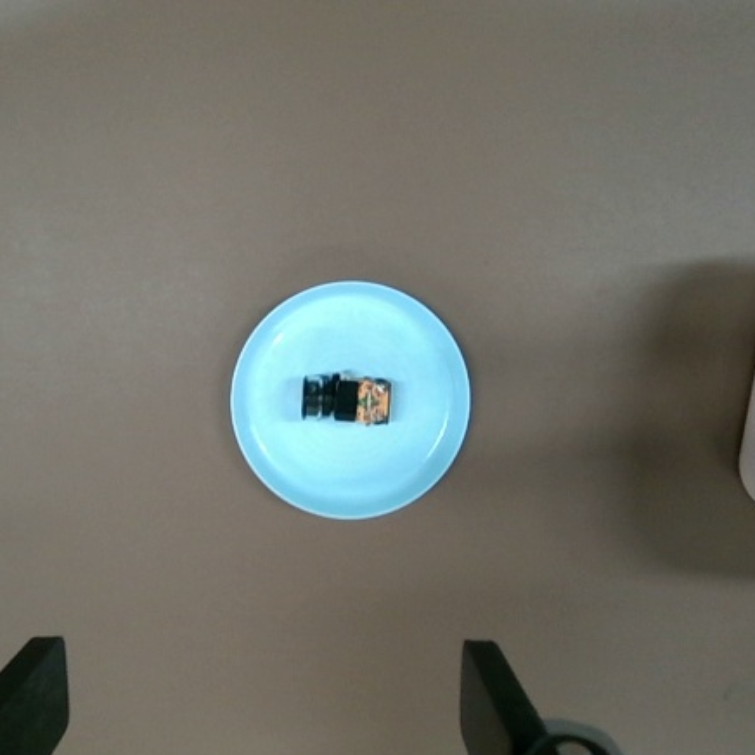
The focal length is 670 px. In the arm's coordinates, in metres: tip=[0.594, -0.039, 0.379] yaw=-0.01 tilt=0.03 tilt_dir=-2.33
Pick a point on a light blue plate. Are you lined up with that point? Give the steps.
Light blue plate: at (333, 468)
Going straight down, the gripper lands at: (304, 448)
Offset right in the picture ≈ 0.022 m
Offset up in the picture ≈ -0.018 m
Picture right, in the arm's axes = (cos(yaw), sin(yaw)) = (cos(-0.01), sin(-0.01)) = (1.000, -0.010)
Picture up, in the arm's axes = (-sin(yaw), cos(yaw)) = (0.010, 1.000)
Move = offset right × picture right + offset up × picture up = 0.022 × (1.000, -0.010) + (-0.018) × (0.010, 1.000) = (0.022, -0.018) m
New position = tip + move = (0.594, -0.039) + (0.022, -0.018) = (0.616, -0.057) m
Length of the move = √(0.022² + (-0.018)²) = 0.028 m
Lined up (within 0.02 m)? 0.028 ≥ 0.02, so no
